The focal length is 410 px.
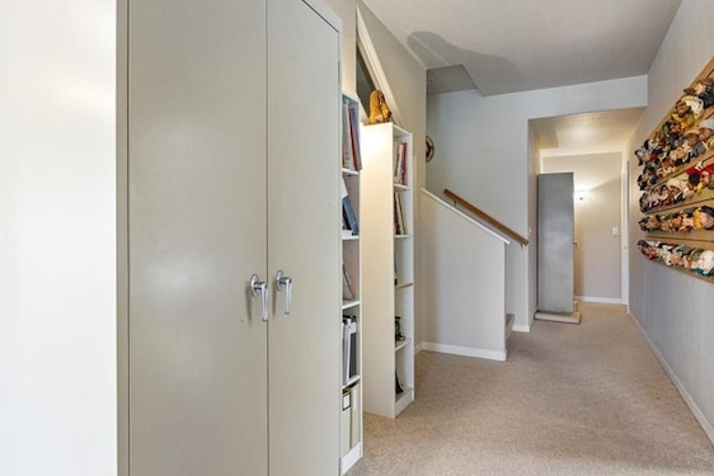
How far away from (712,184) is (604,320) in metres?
3.28

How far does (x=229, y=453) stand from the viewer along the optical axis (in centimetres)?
91

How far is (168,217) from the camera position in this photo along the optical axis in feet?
2.50

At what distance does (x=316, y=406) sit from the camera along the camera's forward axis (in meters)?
1.23

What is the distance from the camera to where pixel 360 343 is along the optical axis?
1.88 meters

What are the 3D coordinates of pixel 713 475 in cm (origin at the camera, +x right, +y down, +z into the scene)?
(152, 101, 170)

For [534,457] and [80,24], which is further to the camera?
[534,457]

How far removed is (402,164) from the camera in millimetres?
2446

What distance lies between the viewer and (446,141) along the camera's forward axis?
466 centimetres

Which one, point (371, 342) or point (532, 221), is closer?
point (371, 342)

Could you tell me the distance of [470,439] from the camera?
2.04m

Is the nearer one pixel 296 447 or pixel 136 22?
pixel 136 22

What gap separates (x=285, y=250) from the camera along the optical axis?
42.8 inches

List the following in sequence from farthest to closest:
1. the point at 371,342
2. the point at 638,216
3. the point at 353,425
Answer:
the point at 638,216 > the point at 371,342 > the point at 353,425

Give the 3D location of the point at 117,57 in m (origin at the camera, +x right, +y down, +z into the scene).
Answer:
(-0.38, -0.29, 0.67)

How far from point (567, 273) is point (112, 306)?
5172 mm

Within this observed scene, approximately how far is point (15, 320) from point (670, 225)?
3.23 metres

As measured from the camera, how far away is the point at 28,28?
0.78 meters

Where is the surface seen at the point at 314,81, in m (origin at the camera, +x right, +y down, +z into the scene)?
(-0.12, -0.46, 1.21)

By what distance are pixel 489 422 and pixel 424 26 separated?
2639mm

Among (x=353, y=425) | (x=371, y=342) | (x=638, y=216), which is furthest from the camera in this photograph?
(x=638, y=216)

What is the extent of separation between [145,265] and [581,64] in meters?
3.96

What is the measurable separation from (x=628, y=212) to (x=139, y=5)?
568 cm
